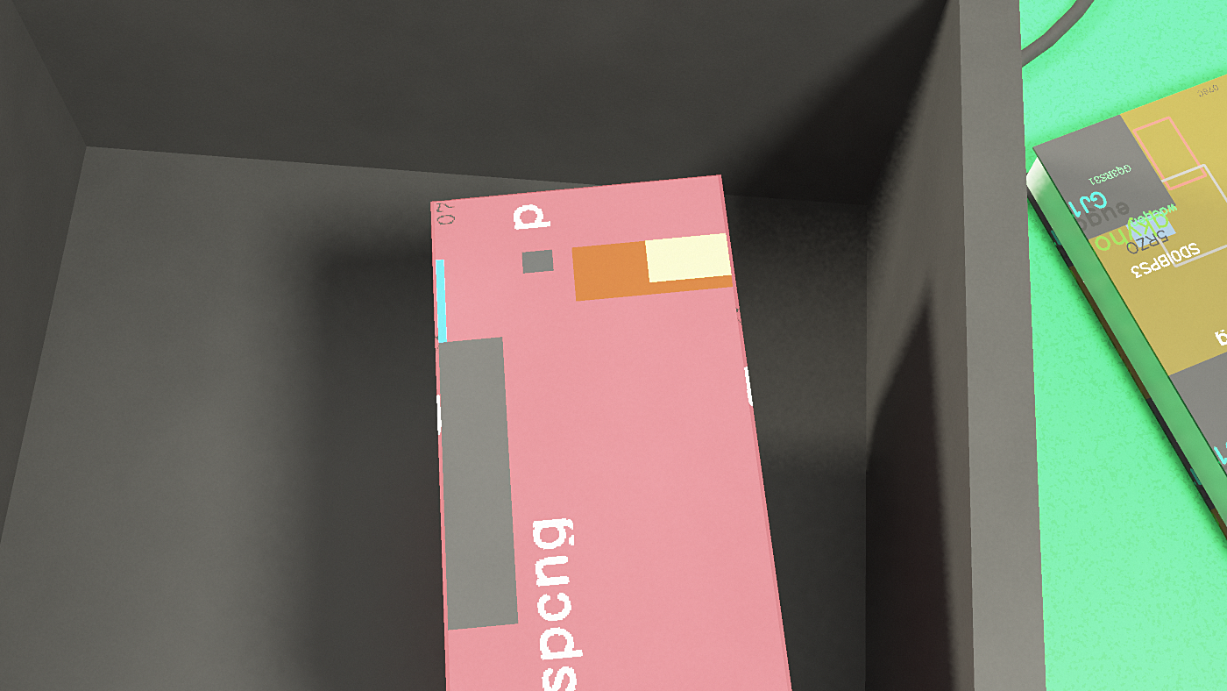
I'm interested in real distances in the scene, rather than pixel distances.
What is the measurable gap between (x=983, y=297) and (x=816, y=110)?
11.0 cm

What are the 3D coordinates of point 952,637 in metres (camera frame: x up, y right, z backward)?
(-0.060, 0.070, -0.338)

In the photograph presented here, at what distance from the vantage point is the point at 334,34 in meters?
0.423

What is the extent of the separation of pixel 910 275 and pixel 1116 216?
9.4 centimetres

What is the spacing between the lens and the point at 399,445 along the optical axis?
454 mm

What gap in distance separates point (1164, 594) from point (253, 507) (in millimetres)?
249

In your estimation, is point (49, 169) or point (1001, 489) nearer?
point (1001, 489)

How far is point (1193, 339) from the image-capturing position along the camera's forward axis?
0.458m

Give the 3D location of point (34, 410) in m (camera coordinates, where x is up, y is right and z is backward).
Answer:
(-0.018, -0.160, -0.454)

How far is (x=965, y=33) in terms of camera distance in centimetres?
37.4

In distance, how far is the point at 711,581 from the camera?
12.54 inches

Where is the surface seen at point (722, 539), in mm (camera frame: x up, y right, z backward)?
(-38, 21, -323)

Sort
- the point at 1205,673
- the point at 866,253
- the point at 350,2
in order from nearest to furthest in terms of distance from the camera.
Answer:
1. the point at 350,2
2. the point at 1205,673
3. the point at 866,253

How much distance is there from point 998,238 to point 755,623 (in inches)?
4.04

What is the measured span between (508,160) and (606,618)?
0.196 metres

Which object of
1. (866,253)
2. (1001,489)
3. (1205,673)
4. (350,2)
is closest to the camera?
(1001,489)

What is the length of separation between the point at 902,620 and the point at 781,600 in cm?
5.6

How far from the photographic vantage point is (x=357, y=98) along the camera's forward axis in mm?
452

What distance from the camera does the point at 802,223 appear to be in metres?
0.486

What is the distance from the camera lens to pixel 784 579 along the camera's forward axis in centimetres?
44.4

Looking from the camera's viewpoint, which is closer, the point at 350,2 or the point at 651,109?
the point at 350,2

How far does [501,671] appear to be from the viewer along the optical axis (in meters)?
0.312
